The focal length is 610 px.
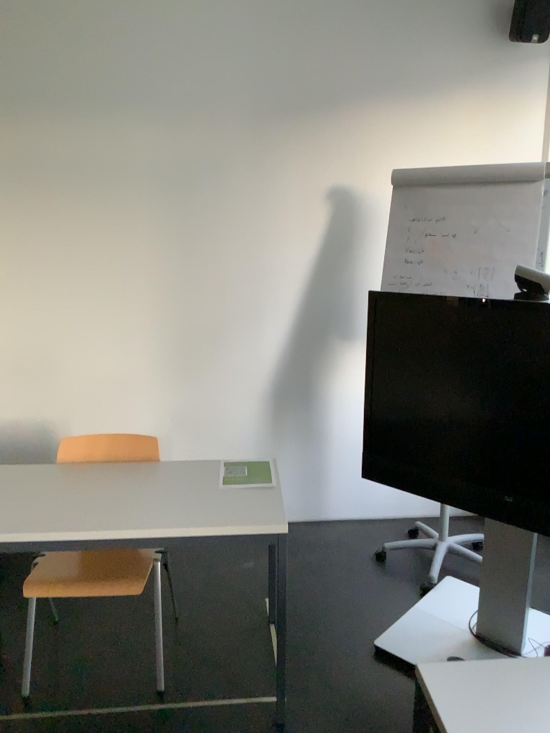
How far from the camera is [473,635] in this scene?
249 centimetres

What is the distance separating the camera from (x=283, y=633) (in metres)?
2.08

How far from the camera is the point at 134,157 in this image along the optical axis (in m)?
3.05

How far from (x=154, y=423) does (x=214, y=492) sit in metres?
1.24

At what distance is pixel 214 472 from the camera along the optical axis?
2355 millimetres

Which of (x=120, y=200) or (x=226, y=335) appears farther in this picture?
(x=226, y=335)

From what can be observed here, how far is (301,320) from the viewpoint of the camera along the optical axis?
331cm

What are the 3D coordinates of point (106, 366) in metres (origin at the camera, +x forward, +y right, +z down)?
(3.24, -0.89, 0.04)

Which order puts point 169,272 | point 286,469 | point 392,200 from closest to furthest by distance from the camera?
point 392,200 → point 169,272 → point 286,469

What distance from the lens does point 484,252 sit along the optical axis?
278cm

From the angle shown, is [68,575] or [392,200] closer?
[68,575]

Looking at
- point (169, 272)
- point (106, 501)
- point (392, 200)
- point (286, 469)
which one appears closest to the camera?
point (106, 501)

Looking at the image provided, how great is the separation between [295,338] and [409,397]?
3.17ft

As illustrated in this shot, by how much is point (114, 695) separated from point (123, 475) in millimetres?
780

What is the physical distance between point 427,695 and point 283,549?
198 cm

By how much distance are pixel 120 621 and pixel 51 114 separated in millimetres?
2377

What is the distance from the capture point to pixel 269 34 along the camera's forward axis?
9.88ft

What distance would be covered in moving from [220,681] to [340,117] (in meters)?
2.64

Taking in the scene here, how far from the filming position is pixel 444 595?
2.76 m

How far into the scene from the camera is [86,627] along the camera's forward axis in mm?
2535

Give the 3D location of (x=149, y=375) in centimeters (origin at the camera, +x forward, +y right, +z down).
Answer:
(327, -67, 9)

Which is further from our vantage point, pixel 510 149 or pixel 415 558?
pixel 510 149

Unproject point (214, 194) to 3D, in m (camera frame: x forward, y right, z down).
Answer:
(3.13, -0.30, -0.84)
